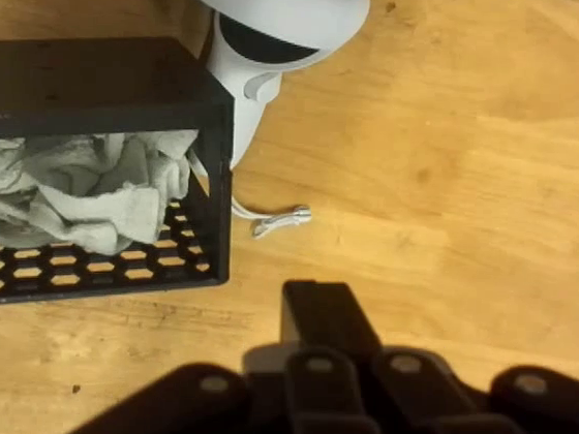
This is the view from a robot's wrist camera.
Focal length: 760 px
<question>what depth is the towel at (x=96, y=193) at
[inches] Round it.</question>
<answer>I'd say 12 inches.</answer>
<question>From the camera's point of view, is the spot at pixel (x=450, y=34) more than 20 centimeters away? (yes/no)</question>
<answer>Yes</answer>
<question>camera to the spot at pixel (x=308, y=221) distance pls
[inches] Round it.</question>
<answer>About 18 inches.</answer>
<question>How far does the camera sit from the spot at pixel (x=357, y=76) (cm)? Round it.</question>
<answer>It's roughly 44 centimeters from the lens.</answer>
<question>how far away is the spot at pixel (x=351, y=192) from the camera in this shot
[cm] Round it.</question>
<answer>I'd say 47 centimeters.</answer>
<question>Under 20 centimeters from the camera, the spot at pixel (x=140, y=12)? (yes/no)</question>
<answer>No</answer>
